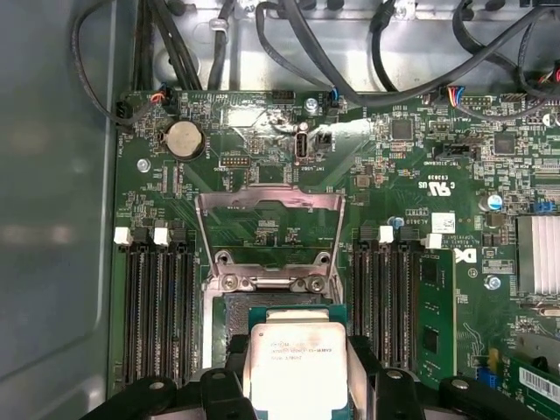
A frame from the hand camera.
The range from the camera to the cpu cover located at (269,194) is 194 mm.
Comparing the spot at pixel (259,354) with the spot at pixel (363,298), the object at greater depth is the spot at pixel (363,298).
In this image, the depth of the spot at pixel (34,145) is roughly 134 mm.
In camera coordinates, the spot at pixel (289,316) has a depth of 159 mm.
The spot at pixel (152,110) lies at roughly 199 mm from the camera.
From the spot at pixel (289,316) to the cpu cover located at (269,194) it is 68 mm.
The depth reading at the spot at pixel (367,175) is 193 mm.
